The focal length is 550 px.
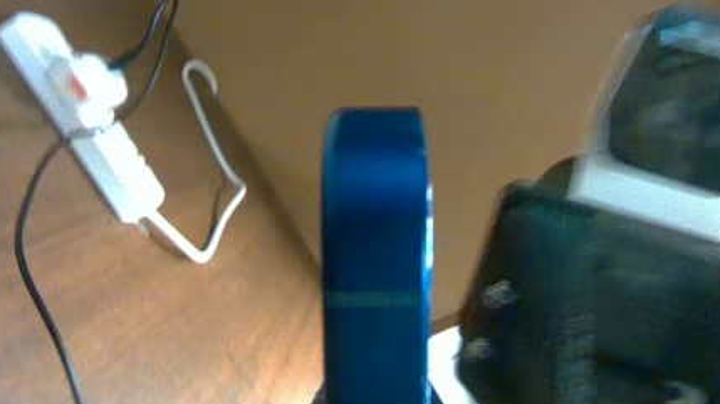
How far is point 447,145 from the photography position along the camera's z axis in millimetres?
889

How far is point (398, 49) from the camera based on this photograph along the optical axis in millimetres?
871

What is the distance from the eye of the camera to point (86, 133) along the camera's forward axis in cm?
51.0

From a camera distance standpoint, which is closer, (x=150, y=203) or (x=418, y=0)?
(x=150, y=203)

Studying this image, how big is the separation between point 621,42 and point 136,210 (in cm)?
71.8

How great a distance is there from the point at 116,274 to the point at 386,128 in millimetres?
476

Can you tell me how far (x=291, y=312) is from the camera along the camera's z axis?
0.76m

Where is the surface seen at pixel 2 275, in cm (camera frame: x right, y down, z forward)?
(-24.1, 5.0, 37.5)

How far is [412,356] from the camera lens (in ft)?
0.19

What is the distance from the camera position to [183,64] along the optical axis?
868mm

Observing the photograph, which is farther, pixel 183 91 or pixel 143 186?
pixel 183 91

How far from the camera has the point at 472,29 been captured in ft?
2.77

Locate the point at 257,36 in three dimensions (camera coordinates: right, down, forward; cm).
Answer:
(-16.7, -27.2, 90.3)

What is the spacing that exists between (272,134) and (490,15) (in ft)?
1.32

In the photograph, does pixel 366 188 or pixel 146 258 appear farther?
pixel 146 258

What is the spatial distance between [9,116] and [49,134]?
0.04 m

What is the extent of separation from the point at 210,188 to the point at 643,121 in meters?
0.64

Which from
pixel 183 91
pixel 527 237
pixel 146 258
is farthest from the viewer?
pixel 183 91

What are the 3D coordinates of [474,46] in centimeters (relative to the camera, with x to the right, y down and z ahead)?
(17.9, -24.5, 85.1)

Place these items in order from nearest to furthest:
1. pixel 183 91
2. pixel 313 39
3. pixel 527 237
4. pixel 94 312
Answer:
1. pixel 527 237
2. pixel 94 312
3. pixel 183 91
4. pixel 313 39

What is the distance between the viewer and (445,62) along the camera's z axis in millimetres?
863

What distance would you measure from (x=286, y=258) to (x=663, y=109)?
727 mm

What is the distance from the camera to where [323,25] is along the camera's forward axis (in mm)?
884
